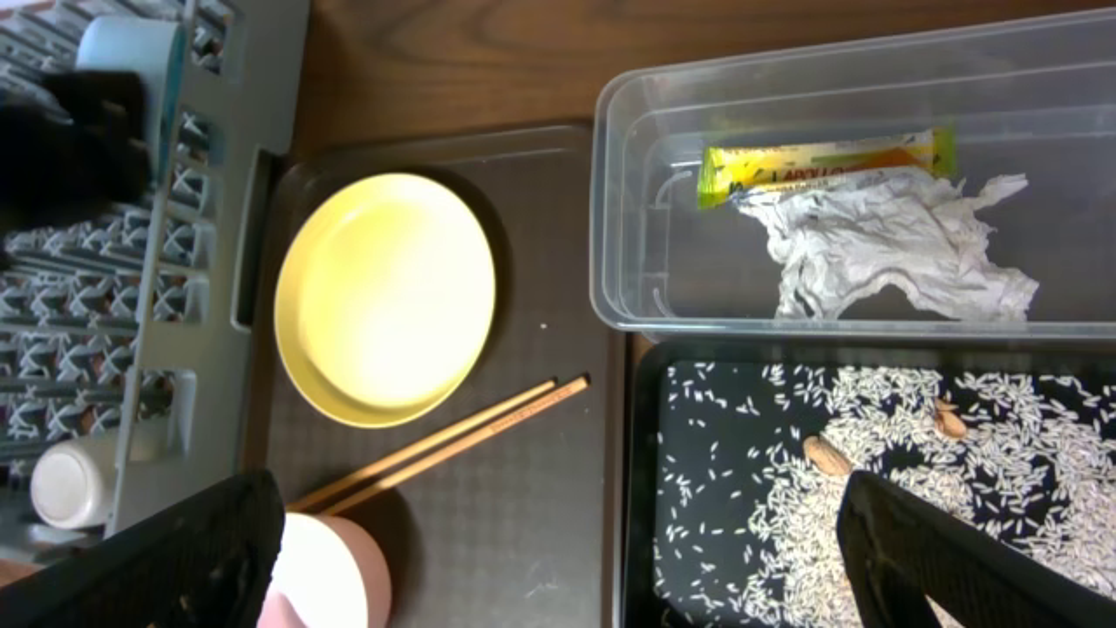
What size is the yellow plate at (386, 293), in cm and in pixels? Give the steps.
Real size ≈ 18.5 cm
Edge pixels: (384, 175), (384, 426)
Size in pixels = 426 − 175 = 251 px
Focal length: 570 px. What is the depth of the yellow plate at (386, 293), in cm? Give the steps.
Depth = focal length × real size ÷ size in pixels = 570 × 18.5 ÷ 251 = 42.0 cm
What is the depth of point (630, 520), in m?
0.342
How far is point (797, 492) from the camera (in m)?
0.324
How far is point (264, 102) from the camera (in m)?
0.460
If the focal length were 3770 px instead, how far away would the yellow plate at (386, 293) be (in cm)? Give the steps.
Depth = focal length × real size ÷ size in pixels = 3770 × 18.5 ÷ 251 = 277.9 cm
